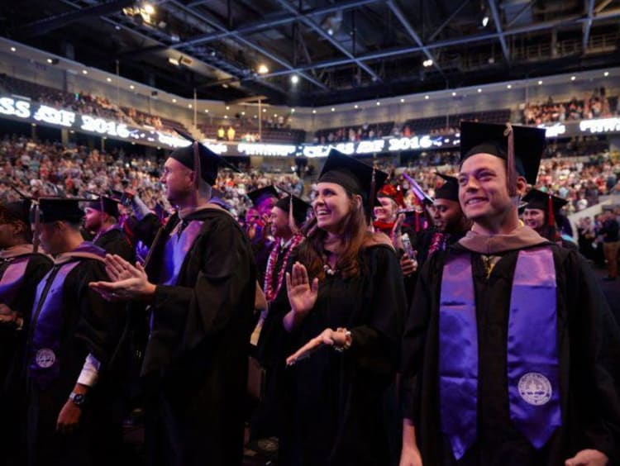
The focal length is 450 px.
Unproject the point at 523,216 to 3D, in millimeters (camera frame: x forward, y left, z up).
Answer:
(4777, -2280, 181)

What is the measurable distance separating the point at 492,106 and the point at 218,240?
2967cm

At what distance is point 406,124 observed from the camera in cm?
3045

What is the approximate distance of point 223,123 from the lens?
33.2m

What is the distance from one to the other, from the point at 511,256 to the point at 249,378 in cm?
158

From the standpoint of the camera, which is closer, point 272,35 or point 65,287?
point 65,287

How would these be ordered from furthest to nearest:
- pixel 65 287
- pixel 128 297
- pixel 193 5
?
1. pixel 193 5
2. pixel 65 287
3. pixel 128 297

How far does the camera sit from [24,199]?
3492 mm

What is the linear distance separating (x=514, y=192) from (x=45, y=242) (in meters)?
2.95

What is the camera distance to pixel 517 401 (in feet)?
5.05

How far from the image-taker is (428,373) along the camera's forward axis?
1740mm

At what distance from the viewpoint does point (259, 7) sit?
21.2 metres

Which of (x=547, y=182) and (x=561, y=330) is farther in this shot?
(x=547, y=182)

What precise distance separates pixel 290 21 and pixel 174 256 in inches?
740

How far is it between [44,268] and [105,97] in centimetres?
2704

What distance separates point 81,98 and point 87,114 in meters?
1.71

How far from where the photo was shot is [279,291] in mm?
2588

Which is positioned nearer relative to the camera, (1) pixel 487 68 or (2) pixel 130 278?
(2) pixel 130 278

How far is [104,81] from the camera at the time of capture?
86.4 feet

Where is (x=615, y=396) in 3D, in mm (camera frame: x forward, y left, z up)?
(1468, -1001, -535)

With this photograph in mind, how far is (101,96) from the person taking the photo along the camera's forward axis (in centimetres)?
2653

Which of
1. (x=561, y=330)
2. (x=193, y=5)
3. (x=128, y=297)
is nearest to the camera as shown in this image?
(x=561, y=330)

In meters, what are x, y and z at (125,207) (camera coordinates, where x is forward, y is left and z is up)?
(7.73, 3.19, 0.44)
